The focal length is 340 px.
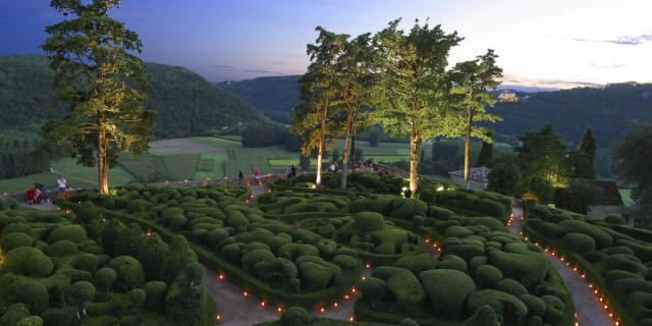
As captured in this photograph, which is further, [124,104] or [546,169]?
[546,169]

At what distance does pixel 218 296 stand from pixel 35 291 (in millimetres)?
5545

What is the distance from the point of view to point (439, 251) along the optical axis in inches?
706

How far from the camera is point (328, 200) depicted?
2494cm

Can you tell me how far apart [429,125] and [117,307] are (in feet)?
77.5

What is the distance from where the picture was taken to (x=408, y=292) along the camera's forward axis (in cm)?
1155

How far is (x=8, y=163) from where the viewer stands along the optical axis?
170 feet

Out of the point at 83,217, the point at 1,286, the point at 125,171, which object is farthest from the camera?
the point at 125,171

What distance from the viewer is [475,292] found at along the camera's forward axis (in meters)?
11.3

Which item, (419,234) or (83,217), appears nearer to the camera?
(83,217)

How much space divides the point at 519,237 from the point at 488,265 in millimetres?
4383

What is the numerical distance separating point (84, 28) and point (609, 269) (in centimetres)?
3171

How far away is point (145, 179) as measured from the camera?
55.0 metres

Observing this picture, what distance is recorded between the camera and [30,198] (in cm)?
2420

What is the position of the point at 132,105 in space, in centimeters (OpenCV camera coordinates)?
(-1355, -404, 2369)

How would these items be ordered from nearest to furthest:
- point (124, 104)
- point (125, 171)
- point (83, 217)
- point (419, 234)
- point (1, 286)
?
1. point (1, 286)
2. point (83, 217)
3. point (419, 234)
4. point (124, 104)
5. point (125, 171)

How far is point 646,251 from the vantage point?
1521 centimetres

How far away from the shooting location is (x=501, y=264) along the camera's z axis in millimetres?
12836

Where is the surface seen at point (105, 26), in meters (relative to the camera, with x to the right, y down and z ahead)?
(-14.20, -8.76, 21.73)

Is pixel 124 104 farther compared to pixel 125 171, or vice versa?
pixel 125 171

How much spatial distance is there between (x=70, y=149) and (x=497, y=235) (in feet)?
88.0

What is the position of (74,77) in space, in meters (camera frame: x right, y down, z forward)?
(-16.74, -5.67, 22.50)

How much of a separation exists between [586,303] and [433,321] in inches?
302
